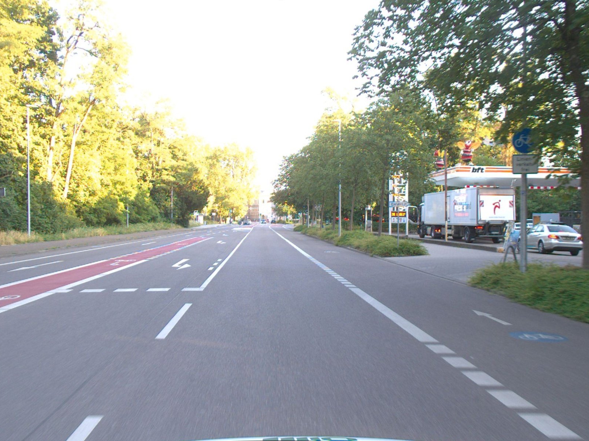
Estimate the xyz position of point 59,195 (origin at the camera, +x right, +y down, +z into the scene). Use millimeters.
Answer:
(-19058, -1910, 47735)

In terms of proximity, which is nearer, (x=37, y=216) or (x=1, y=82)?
(x=1, y=82)

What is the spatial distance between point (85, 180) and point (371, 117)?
36289 millimetres

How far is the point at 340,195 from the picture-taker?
146 ft

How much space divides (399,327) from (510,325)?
1.78m

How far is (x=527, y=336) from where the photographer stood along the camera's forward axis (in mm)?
8282

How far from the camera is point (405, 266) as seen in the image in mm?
20959

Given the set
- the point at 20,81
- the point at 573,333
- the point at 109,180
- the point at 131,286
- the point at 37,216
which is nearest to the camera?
the point at 573,333

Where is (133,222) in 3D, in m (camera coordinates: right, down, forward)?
(-20.70, 0.21, 75.94)

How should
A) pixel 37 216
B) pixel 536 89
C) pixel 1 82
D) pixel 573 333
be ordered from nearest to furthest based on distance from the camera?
1. pixel 573 333
2. pixel 536 89
3. pixel 1 82
4. pixel 37 216

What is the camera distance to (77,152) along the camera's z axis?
57083mm

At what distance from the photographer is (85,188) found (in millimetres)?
55349

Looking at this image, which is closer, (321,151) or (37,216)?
(37,216)

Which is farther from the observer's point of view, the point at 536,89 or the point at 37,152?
the point at 37,152

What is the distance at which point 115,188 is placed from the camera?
63027 mm

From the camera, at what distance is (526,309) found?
10.7m

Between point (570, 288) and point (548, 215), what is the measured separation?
60315 mm

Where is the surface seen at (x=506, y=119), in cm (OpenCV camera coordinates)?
(424, -194, 1201)

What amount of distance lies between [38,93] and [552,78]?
41.6 m

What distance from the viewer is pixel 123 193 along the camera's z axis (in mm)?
62385

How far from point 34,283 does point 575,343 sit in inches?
471

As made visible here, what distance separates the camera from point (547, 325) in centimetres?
919

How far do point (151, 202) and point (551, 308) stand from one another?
69.6 m
